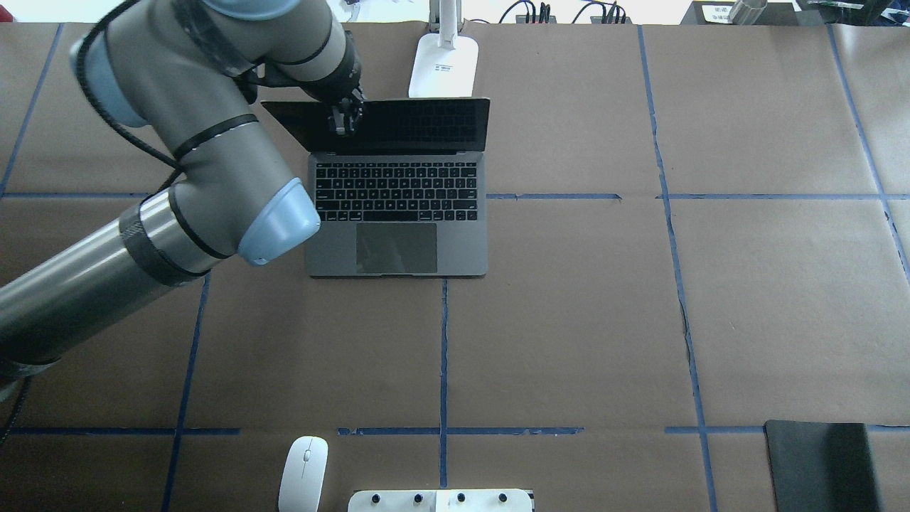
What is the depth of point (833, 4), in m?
1.182
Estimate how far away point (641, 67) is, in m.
1.006
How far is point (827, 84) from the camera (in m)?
0.988
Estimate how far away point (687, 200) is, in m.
0.898
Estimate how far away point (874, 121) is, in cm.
96.7
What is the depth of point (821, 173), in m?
0.922
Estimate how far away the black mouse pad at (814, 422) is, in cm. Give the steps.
Physical size ~ 14.7 cm
Edges: (764, 422), (864, 423)
Apparent size = sqrt((864 - 764)**2 + (423 - 422)**2) = 100 px
Focal length ~ 500 px
Distance from the camera = focal length * physical size / apparent size = 500 * 14.7 / 100 = 73.5 cm
